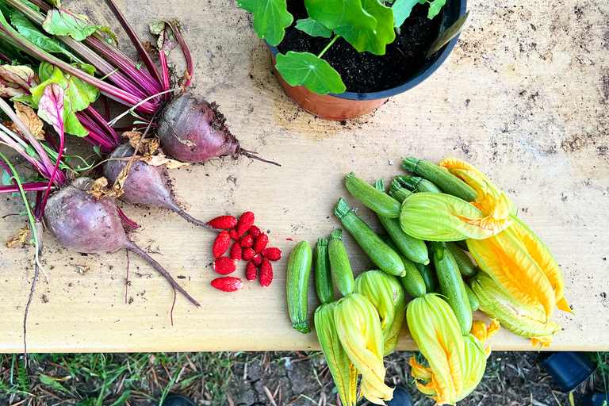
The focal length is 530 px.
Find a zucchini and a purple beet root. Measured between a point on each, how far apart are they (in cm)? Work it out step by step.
Zucchini: at (299, 285), depth ≈ 51.5 cm
Purple beet root: at (93, 225), depth ≈ 49.0 cm
Gap across the image ≈ 19.8 cm
Depth gap = 51.5 - 49.0 = 2.5 cm
Distance = sqrt(gap across the image^2 + depth gap^2) = sqrt(19.8^2 + 2.5^2) = 20.0 cm
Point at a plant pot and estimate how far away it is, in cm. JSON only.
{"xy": [568, 369], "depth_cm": 66.9}
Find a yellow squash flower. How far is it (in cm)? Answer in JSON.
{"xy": [513, 312], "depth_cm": 50.7}
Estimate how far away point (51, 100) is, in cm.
44.9
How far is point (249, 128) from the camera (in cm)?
54.4
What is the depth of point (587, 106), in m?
0.572
